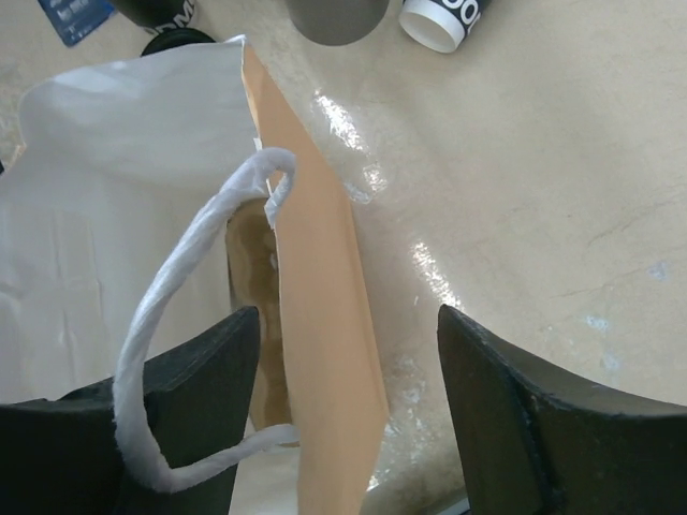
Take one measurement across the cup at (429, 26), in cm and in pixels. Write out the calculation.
Physical span ≈ 6.7 cm
Edges: (402, 26), (473, 26)
Span in the image = 473 − 402 = 71 px
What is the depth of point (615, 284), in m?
0.377
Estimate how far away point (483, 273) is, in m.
0.394
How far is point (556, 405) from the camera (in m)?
0.063
